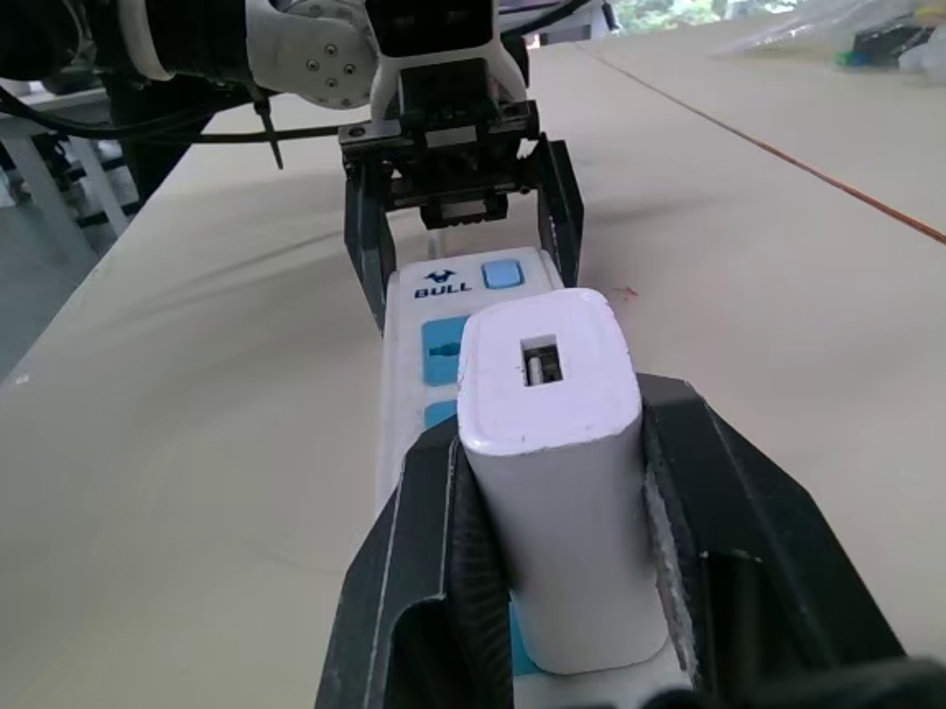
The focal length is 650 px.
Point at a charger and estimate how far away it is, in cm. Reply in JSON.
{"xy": [548, 385], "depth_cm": 8.1}
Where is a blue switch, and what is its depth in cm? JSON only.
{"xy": [500, 273], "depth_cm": 20.6}
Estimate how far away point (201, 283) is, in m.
0.32
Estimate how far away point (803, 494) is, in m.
0.07
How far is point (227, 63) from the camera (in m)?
0.30
